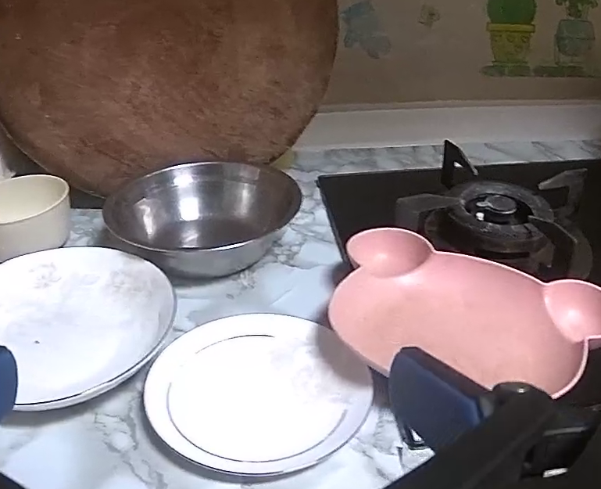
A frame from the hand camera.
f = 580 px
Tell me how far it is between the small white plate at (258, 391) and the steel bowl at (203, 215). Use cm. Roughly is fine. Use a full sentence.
From the small white plate at (258, 391) to the steel bowl at (203, 215) it is 24 centimetres.
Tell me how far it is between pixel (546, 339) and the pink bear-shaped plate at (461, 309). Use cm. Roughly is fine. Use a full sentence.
From pixel (546, 339) to the pink bear-shaped plate at (461, 309) it is 8 centimetres.
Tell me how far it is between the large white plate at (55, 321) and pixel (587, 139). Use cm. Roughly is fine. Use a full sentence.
From the large white plate at (55, 321) to pixel (587, 139) it is 78 centimetres.
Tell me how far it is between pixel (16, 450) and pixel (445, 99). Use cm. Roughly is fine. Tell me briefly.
From pixel (16, 450) to pixel (445, 99) it is 67 centimetres.
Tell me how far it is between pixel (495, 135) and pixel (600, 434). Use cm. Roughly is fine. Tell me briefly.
From pixel (495, 135) to pixel (600, 434) it is 78 centimetres.
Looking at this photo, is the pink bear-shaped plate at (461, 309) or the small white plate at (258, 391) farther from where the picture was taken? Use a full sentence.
Between the small white plate at (258, 391) and the pink bear-shaped plate at (461, 309), the one that lies farther from the camera is the pink bear-shaped plate.
